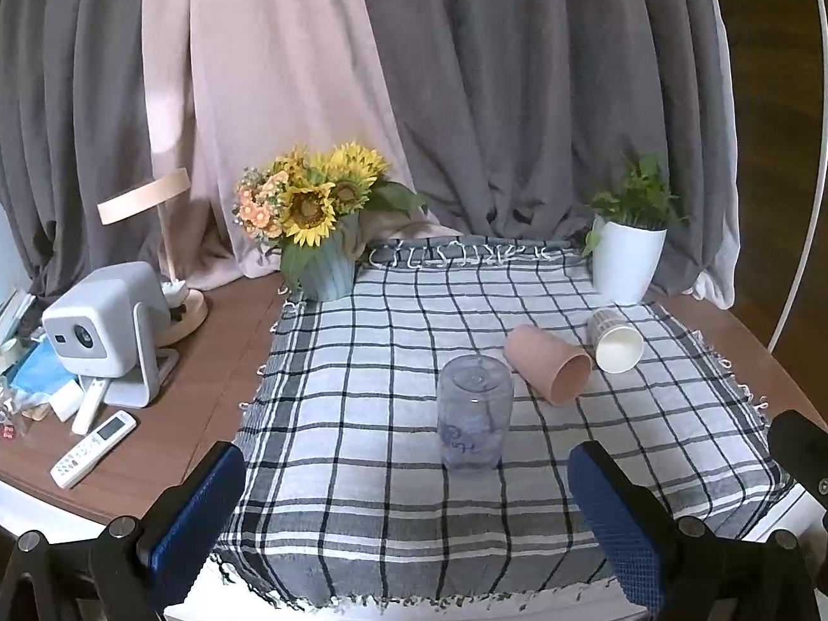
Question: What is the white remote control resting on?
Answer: The white remote control is resting on the brown tabletop.

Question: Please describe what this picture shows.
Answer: The picture shows a brown table partly covered by a black-and-white checked cloth, holding a transparent container, two overturned cups, sunflowers in a vase, a potted green plant, a white projector-like device and a remote control, with grey and pink curtains behind and dark gripper fingers in the foreground.

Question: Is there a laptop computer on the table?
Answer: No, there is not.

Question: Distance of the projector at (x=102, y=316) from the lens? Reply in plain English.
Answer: 0.391m, roughly.

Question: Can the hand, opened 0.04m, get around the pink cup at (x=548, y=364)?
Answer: No

